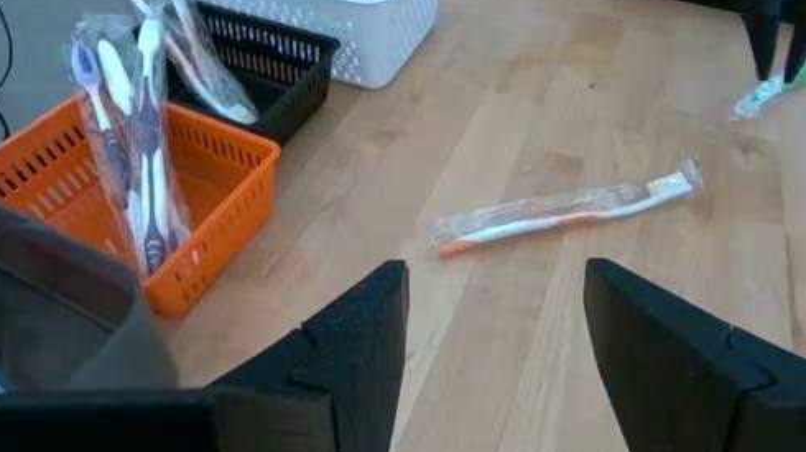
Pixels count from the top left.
Robot self-check: advance 8.9 cm in gripper direction; still short of the orange bin at x=35, y=173?
A) No
B) Yes
B
left or right of the jaws: the orange bin at x=35, y=173
A) left
B) right
A
